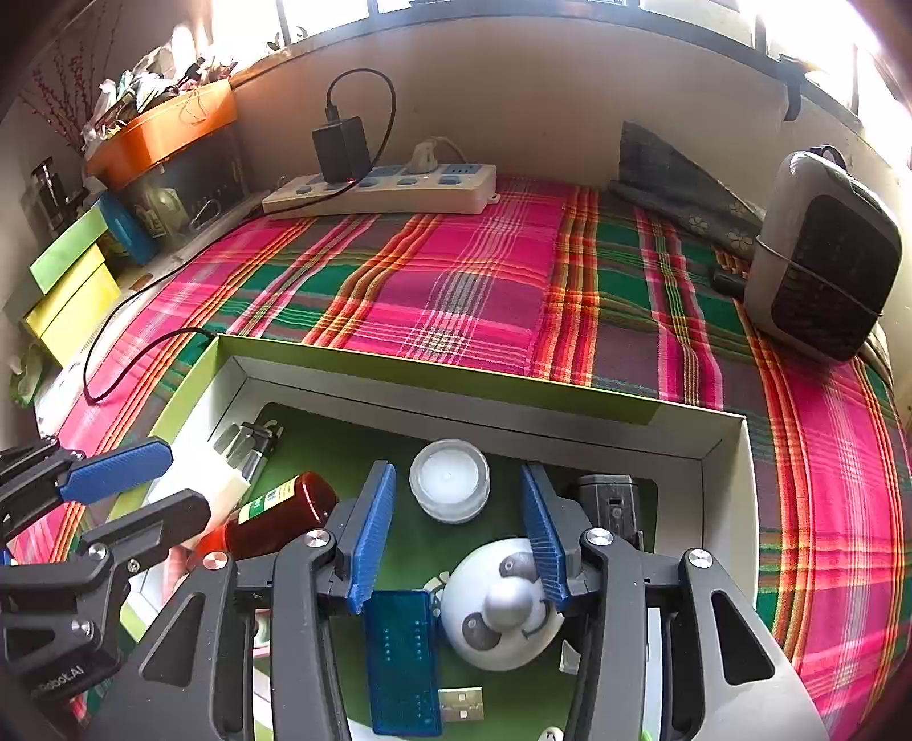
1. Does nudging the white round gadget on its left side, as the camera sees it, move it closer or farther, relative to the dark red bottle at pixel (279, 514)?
farther
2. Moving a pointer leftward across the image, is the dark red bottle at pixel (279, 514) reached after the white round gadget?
yes
